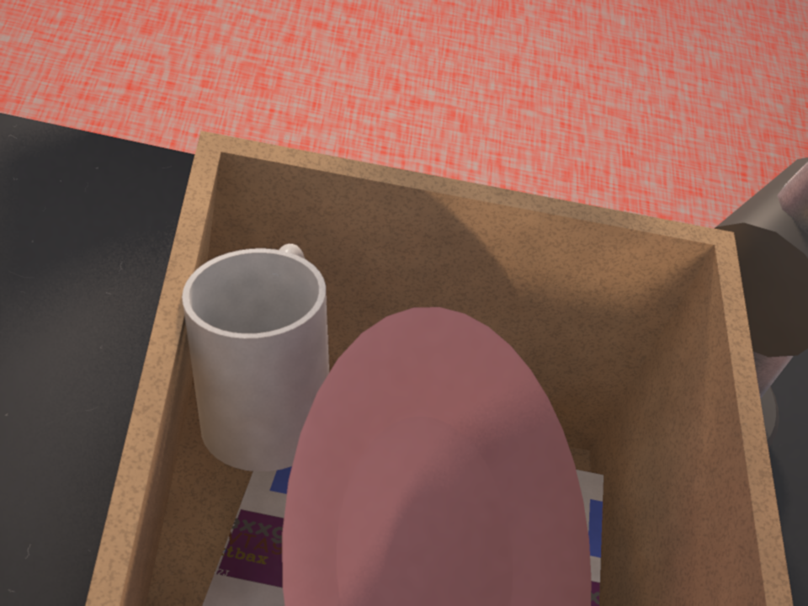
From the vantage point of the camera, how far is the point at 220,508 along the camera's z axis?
0.75 m

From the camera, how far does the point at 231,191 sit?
661 mm

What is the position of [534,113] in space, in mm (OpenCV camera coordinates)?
(216, -315, 2010)

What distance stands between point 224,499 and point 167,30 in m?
1.35

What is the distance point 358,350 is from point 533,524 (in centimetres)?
16.7

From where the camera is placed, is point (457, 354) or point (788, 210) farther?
point (788, 210)

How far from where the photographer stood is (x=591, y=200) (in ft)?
6.25

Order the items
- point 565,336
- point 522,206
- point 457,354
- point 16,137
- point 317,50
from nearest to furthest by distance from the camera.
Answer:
point 457,354, point 522,206, point 565,336, point 16,137, point 317,50

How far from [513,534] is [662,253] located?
0.18 meters

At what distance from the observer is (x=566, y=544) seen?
64.1cm

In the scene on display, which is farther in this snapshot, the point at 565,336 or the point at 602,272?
the point at 565,336

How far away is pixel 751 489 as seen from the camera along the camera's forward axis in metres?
0.57

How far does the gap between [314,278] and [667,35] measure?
5.860 ft

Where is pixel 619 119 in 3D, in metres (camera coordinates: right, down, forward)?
(0.364, -0.310, 2.046)

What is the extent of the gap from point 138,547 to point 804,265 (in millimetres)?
390

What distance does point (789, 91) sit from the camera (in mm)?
2194

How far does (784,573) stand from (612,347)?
0.741 ft

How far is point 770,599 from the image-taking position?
0.54 m

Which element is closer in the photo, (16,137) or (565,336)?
(565,336)

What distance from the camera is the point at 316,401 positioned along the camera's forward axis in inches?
19.64

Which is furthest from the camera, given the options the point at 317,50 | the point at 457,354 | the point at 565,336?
the point at 317,50

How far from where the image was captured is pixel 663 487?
2.242 feet

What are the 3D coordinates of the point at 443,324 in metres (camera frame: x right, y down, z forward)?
(0.019, 0.010, 0.580)
